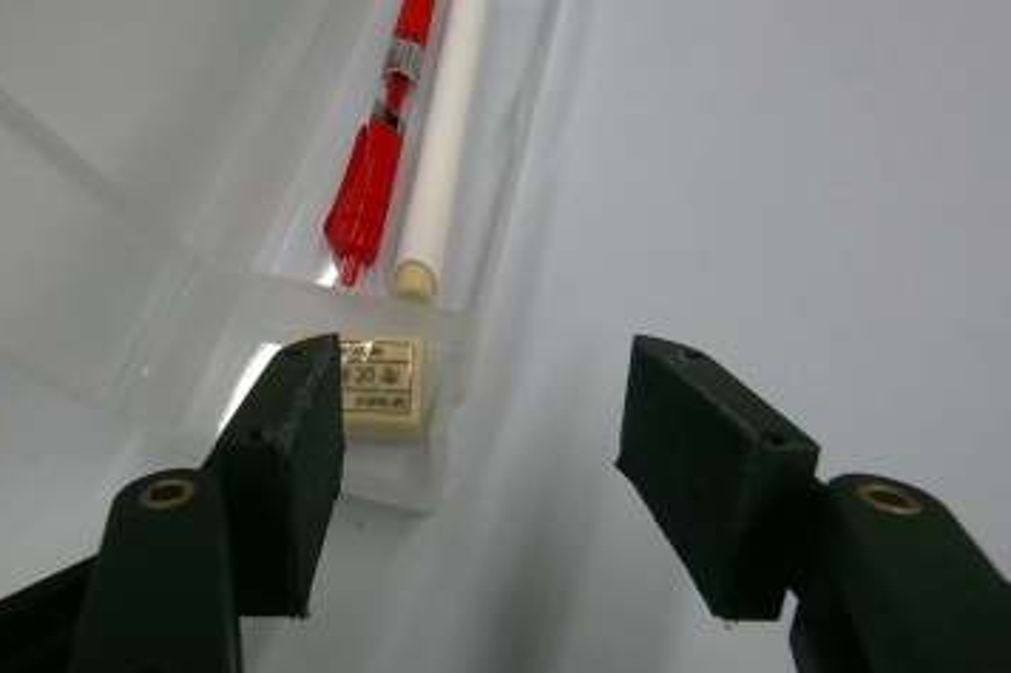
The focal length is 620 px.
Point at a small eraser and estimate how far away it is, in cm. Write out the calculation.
Location: (384, 362)
Opposite edges: (383, 339), (383, 438)
Size in the image = 438 - 339 = 99 px
True size: about 2.3 cm
Depth = focal length * true size / size in the image = 620 * 2.3 / 99 = 14.4 cm
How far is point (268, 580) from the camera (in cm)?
7.3
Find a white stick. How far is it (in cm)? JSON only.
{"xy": [433, 188], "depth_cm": 16.9}
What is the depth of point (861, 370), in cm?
14.9
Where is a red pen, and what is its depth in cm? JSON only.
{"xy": [353, 225], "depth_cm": 16.6}
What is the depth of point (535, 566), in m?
0.133
